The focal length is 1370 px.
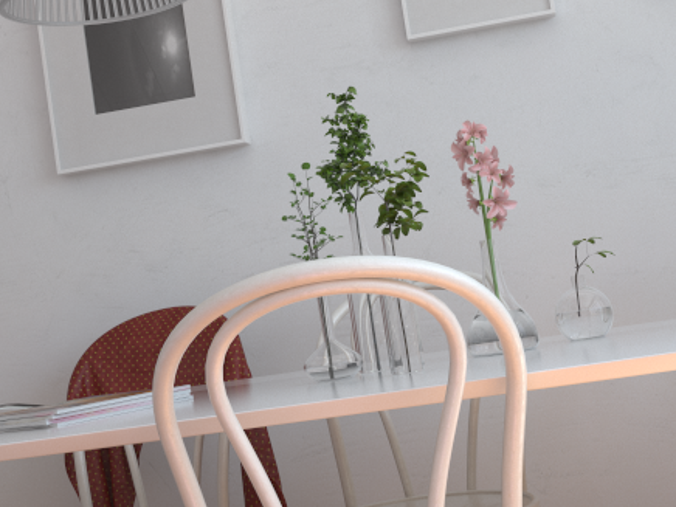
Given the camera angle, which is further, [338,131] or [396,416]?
[396,416]

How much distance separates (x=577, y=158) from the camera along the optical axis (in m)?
2.86

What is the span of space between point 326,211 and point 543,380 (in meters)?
1.50

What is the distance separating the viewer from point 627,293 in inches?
112

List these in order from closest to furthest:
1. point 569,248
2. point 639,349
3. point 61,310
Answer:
point 639,349
point 569,248
point 61,310

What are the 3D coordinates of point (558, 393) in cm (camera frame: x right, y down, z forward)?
(46, 29, 286)

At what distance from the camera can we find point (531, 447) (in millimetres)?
2867

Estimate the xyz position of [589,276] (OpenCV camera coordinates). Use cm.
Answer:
(52, 5, 285)

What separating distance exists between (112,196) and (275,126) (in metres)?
0.40

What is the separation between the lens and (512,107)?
288 cm

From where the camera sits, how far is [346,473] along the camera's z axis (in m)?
2.49

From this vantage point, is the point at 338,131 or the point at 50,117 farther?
the point at 50,117

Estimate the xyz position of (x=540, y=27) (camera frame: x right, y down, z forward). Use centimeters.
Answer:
(42, -48, 288)

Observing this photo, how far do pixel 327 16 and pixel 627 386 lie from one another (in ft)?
3.29

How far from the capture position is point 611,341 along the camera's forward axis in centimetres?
187

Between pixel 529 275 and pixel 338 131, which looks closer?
pixel 338 131

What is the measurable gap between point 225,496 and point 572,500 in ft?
2.43

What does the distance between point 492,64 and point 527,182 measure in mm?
260

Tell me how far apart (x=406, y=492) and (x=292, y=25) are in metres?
1.06

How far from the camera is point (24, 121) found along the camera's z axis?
121 inches

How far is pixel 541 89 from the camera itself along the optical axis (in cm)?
288

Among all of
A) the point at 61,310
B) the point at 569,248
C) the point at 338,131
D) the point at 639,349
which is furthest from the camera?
the point at 61,310

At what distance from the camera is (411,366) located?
70.9 inches
